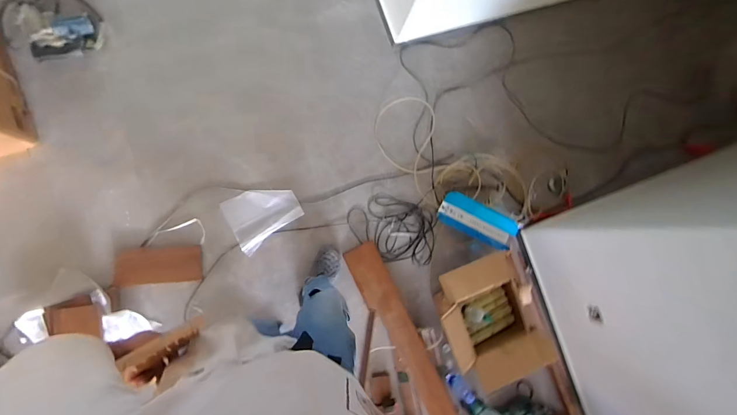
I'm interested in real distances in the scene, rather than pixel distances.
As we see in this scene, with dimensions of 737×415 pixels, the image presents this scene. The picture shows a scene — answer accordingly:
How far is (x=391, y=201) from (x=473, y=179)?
1.327ft

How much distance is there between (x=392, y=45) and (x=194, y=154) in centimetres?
102.7

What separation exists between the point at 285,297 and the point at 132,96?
41.23 inches

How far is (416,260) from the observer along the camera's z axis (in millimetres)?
1555

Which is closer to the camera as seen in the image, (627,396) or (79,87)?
(627,396)

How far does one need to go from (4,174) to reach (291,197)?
110.6 cm

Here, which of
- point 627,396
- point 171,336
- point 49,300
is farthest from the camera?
point 49,300

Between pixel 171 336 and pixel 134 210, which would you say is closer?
pixel 171 336

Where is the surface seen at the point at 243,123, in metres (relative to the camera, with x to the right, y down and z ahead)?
(-0.551, -0.373, 1.522)

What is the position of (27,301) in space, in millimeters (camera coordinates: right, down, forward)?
(-1341, 368, 1354)

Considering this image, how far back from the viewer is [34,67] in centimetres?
134.7

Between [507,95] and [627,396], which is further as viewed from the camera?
[507,95]

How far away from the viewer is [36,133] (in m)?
1.364

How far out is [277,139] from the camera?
152.5 centimetres

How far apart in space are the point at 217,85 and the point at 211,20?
0.293 m

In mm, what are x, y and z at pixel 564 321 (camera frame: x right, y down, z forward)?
(803, 465, 1411)

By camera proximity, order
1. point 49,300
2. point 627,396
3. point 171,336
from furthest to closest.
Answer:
point 49,300 > point 627,396 > point 171,336

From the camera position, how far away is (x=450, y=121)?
1683 mm

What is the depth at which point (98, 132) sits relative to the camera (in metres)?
1.408

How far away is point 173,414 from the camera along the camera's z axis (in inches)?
8.17

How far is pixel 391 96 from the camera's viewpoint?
161.7 centimetres

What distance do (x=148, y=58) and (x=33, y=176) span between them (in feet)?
2.139

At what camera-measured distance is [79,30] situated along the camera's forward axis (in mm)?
1373
